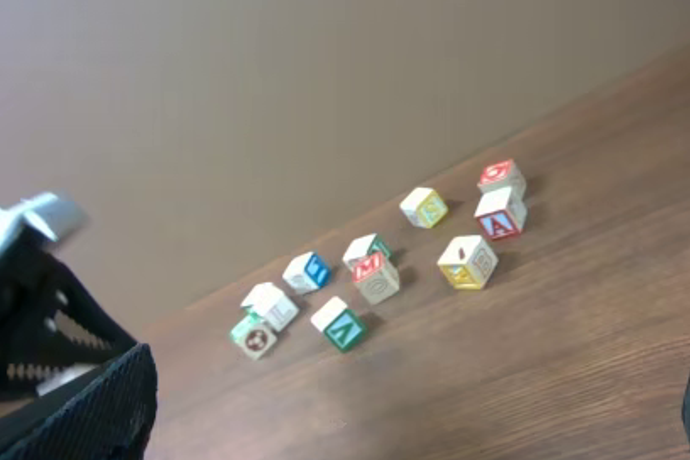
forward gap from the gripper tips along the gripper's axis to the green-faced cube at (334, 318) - 293 millimeters
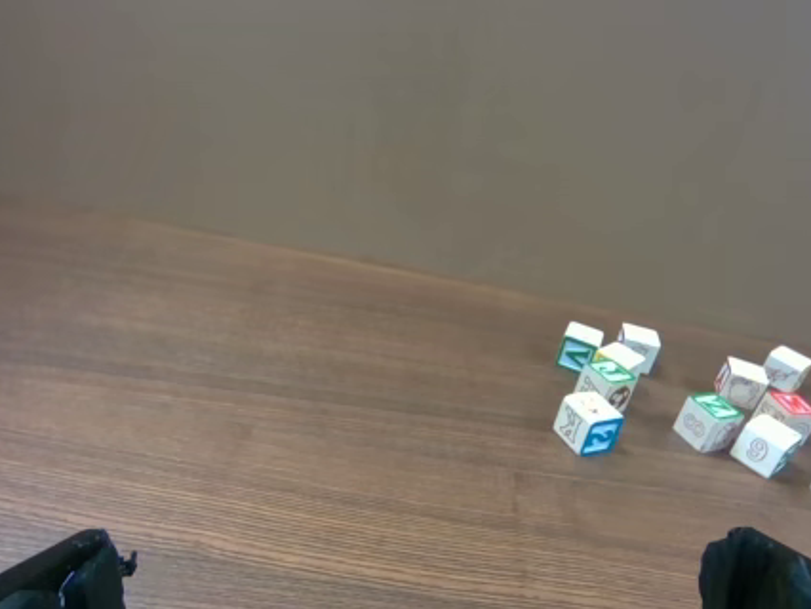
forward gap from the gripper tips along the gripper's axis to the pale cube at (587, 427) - 267 millimeters
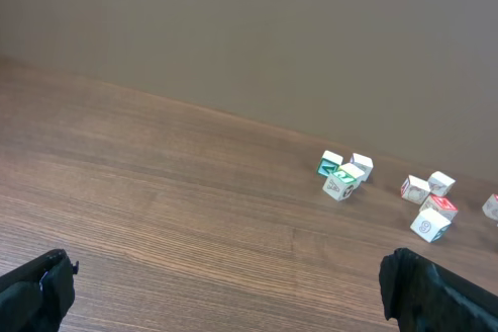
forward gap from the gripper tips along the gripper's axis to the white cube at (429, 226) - 264 millimeters
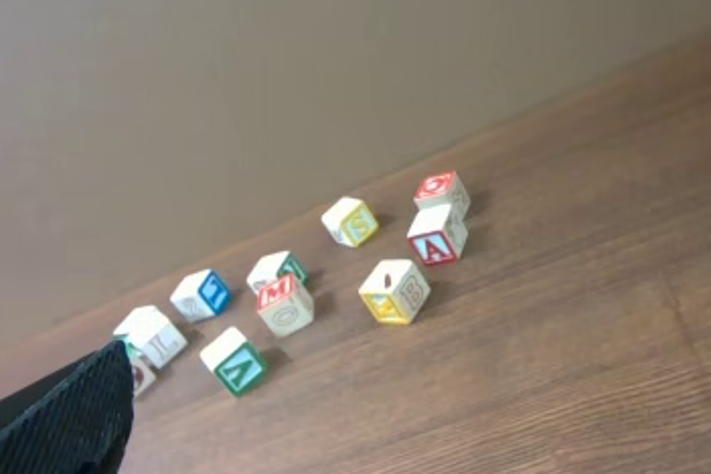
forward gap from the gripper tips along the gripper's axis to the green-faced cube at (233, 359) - 269 millimeters
